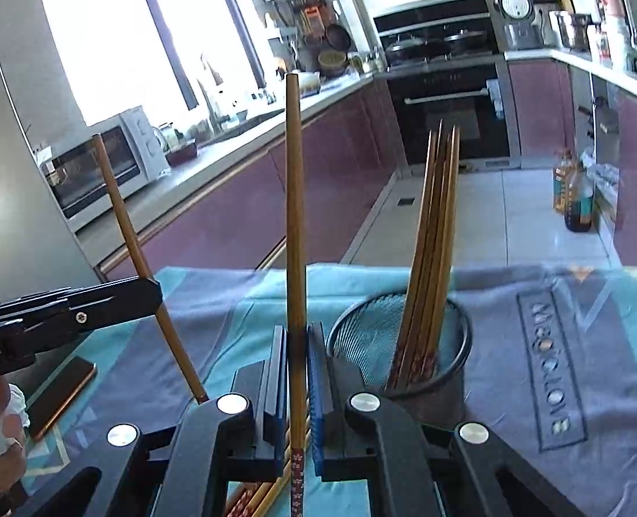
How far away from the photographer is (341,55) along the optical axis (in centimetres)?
246.4

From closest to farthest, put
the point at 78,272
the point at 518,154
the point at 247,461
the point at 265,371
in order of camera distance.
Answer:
the point at 247,461
the point at 265,371
the point at 78,272
the point at 518,154

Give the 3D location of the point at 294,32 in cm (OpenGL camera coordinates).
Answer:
(-14.7, 166.8, -221.5)

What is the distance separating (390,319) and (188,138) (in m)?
1.470

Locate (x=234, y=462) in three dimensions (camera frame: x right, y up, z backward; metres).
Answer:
(-0.017, -0.044, -0.065)

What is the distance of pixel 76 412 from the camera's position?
0.335m

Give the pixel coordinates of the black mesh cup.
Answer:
(450,384)

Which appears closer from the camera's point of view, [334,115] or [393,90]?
[334,115]

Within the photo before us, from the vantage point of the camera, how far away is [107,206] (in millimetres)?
844

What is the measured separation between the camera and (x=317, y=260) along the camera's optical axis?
1468 mm

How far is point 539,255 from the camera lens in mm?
1376

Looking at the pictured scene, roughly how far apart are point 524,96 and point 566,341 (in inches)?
86.08

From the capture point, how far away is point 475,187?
6.788 ft

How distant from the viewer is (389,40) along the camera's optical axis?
88.70 inches

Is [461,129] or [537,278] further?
[461,129]

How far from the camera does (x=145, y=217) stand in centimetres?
75.7

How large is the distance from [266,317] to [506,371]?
260mm

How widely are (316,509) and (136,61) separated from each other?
186.8 cm
